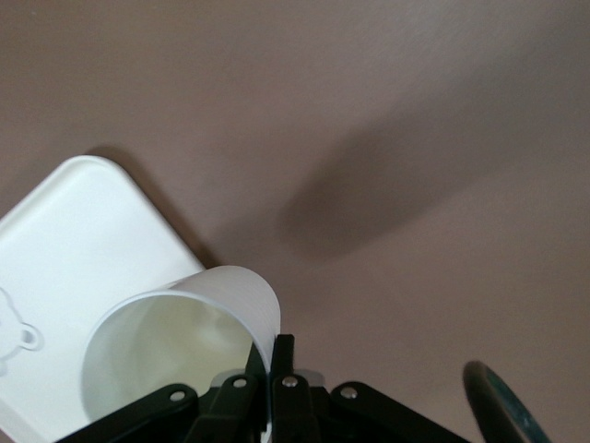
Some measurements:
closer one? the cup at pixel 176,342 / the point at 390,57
The cup at pixel 176,342
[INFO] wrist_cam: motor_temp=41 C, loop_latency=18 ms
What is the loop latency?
18 ms
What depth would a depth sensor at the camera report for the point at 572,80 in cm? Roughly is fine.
22 centimeters
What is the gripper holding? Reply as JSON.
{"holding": "white cup"}
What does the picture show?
A black gripper holds a white cup by its rim over a brownish surface, with a white tray-like object with a raised cartoon outline at the left and part of a dark curved object at the lower right.
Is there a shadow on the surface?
Yes, there is.
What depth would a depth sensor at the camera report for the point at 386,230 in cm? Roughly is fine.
27 centimeters
